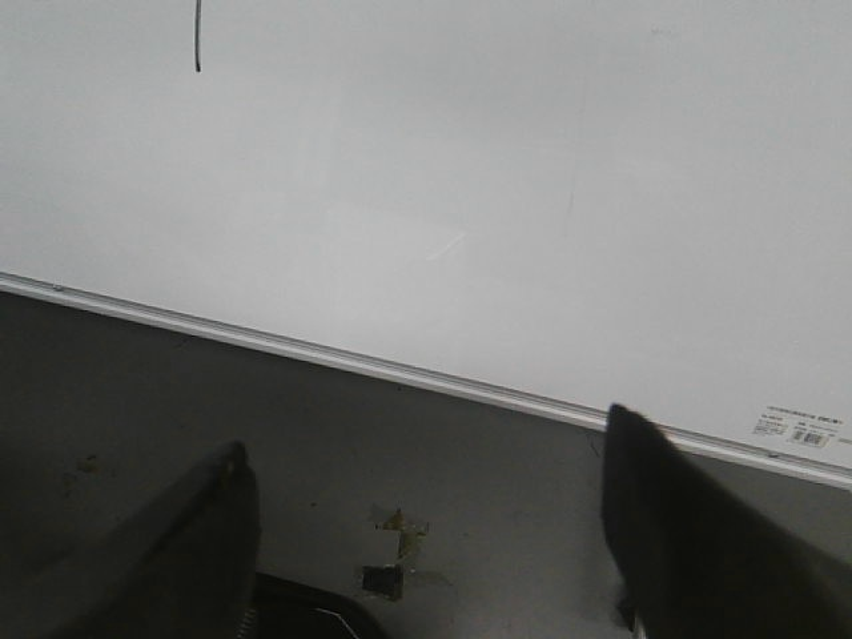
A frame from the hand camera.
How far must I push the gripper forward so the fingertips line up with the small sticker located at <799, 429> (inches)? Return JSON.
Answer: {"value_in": 10.9}
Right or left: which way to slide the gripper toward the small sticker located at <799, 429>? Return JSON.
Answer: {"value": "right"}
